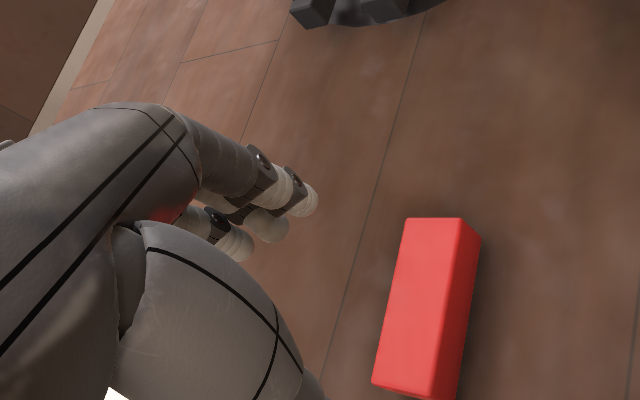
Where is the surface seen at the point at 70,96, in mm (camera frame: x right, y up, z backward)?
(-316, 131, -691)

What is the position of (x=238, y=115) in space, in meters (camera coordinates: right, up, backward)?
(-0.066, 0.068, -0.439)

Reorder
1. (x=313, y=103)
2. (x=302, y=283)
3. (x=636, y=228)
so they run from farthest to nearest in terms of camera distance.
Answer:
(x=313, y=103) → (x=302, y=283) → (x=636, y=228)

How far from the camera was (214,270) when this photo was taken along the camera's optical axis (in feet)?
0.263

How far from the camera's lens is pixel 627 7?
10.62 inches

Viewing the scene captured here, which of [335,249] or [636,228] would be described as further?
[335,249]

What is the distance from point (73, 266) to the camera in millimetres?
64

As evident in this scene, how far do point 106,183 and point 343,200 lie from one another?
10.01 inches

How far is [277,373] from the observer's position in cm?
8.5

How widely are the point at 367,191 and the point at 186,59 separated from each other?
0.300 m

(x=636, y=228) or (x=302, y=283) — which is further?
(x=302, y=283)

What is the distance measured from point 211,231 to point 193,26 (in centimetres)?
43.8

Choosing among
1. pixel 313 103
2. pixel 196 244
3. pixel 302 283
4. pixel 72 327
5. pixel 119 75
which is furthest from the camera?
pixel 119 75

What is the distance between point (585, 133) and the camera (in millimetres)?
255

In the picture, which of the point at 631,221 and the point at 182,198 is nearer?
the point at 182,198

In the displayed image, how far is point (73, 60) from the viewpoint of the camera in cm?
177.7

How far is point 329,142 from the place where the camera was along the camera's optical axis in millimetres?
360

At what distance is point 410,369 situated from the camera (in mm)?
230

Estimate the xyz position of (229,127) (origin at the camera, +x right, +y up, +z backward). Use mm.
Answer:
(-73, 58, -440)

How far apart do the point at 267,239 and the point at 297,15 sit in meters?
0.250

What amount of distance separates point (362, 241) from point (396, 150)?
5.8 cm

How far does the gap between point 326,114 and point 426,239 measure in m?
0.150

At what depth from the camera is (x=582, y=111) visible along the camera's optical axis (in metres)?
0.261
